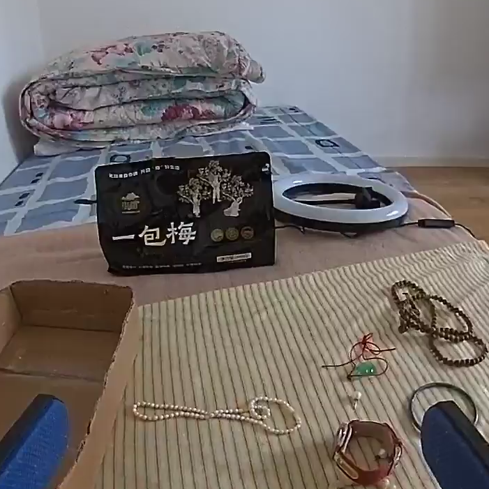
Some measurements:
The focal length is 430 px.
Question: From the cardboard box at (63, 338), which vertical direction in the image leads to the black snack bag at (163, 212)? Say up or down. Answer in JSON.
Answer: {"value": "up"}

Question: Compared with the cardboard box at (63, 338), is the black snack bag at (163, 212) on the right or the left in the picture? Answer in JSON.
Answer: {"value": "right"}

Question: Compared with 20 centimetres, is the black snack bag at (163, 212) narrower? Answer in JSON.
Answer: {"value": true}

